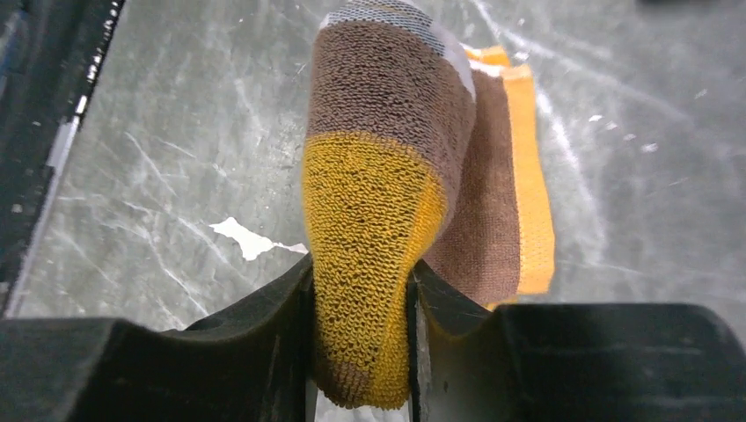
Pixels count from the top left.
What is the current distance between the fingertips and the towel at pixel x=405, y=132, in centimetres?
Answer:
5.5
